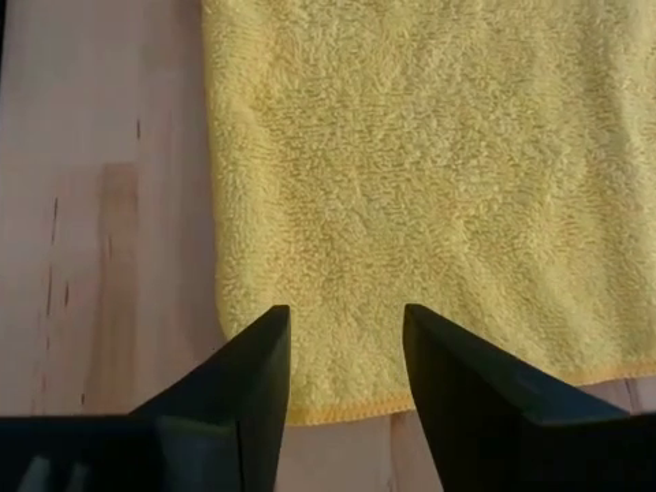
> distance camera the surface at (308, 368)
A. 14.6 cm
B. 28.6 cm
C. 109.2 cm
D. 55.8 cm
A.
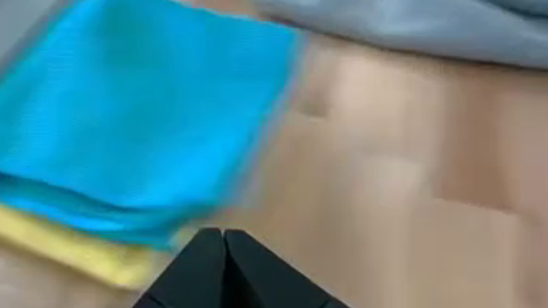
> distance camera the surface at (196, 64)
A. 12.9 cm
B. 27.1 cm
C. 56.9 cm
B.
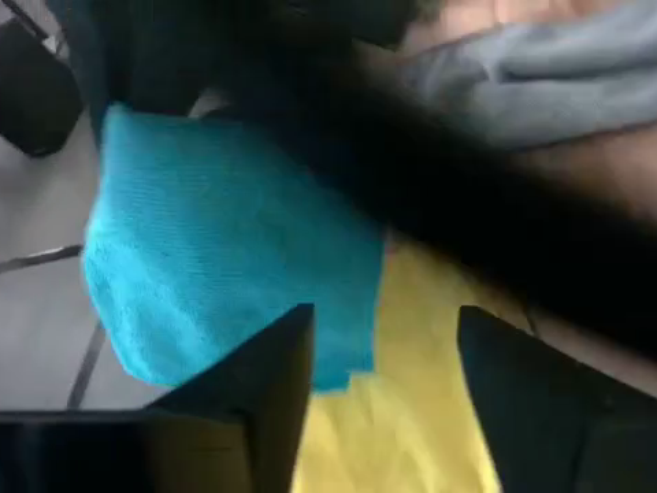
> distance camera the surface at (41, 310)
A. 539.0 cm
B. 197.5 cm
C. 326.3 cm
B.
